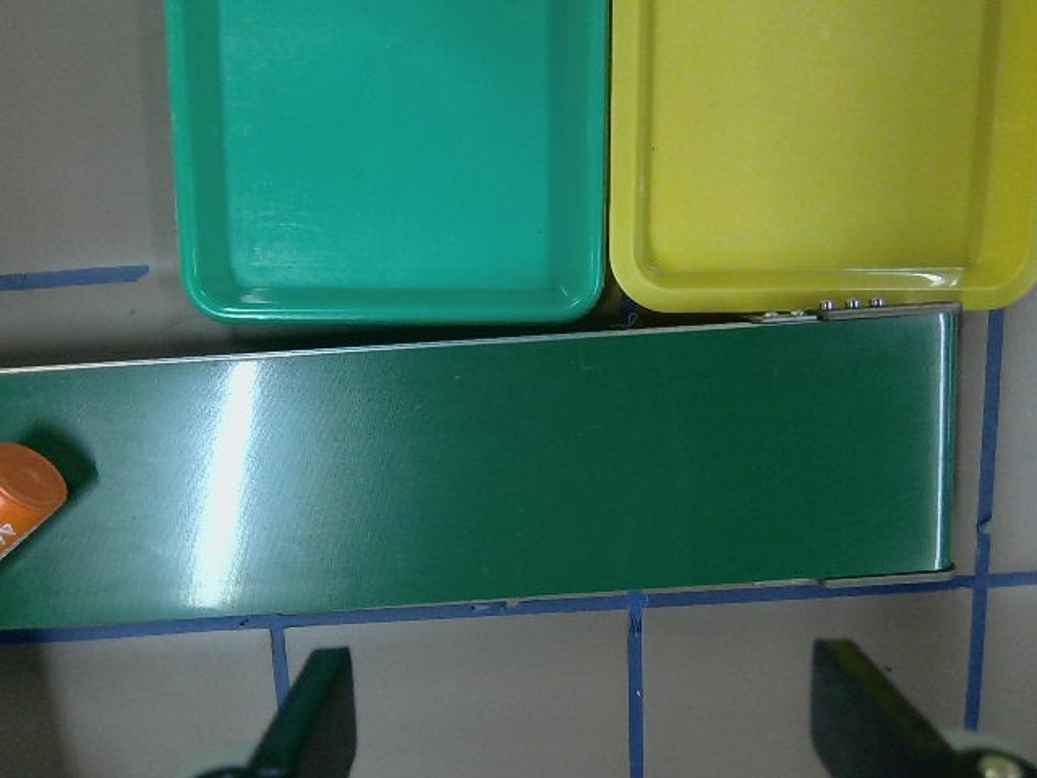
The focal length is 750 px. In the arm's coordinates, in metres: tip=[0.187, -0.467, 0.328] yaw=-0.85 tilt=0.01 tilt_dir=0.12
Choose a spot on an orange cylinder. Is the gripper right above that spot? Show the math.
Orange cylinder: at (34, 490)
Where the gripper would land: (541, 445)
Error right in the picture ≈ -0.270 m
Error up in the picture ≈ -0.015 m
Picture right, in the arm's axes = (cos(yaw), sin(yaw)) = (cos(-0.85), sin(-0.85)) = (0.660, -0.751)
Picture up, in the arm's axes = (-sin(yaw), cos(yaw)) = (0.751, 0.660)
Move = error right · picture right + error up · picture up = -0.270 · (0.660, -0.751) + (-0.015) · (0.751, 0.660) = (-0.189, 0.193) m
Goal = tip + move = (0.187, -0.467) + (-0.189, 0.193) = (-0.002, -0.274) m
Distance to move = √((-0.189)² + 0.193²) = 0.270 m
Lined up (within 0.02 m)? 0.270 ≥ 0.02, so no
